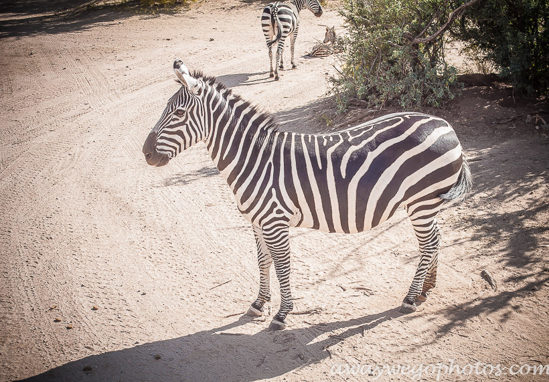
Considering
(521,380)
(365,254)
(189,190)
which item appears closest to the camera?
(521,380)

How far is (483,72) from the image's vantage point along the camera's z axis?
32.6ft

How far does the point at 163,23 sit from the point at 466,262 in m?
17.1

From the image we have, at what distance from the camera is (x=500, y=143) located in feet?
25.4

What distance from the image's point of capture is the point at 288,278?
14.7 ft

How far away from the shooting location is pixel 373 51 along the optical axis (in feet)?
29.8

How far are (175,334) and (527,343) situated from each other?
354 centimetres

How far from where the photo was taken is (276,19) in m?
12.7

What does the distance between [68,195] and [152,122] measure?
10.5ft

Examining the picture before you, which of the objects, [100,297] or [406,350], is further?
[100,297]

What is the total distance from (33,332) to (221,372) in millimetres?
2256

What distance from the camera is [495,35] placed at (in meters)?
8.71

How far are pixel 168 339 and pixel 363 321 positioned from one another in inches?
82.6

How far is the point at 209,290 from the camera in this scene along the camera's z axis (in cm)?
516

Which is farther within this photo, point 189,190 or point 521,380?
point 189,190

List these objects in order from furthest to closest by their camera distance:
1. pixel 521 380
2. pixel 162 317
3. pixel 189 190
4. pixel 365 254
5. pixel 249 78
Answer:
pixel 249 78 > pixel 189 190 > pixel 365 254 > pixel 162 317 > pixel 521 380

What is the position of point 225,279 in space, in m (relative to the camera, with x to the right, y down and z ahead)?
(-0.62, 1.13, 5.34)

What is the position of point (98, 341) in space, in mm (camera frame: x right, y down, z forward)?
(-1873, 1600, 4449)

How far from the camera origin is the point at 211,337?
4426 millimetres

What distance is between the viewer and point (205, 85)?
4355mm

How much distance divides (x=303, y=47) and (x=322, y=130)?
24.4 feet

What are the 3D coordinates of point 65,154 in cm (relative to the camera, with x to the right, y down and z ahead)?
(-444, -78, 892)

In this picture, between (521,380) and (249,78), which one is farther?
(249,78)
